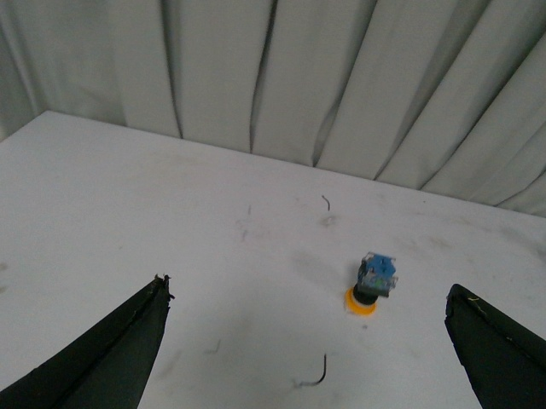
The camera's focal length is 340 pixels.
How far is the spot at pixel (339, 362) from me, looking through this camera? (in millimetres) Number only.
355
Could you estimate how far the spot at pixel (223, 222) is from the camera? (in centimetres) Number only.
47
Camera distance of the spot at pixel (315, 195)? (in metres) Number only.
0.55
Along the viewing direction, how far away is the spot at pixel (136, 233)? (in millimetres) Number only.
434
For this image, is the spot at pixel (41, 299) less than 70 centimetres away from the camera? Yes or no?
yes
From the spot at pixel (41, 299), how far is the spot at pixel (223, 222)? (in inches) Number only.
9
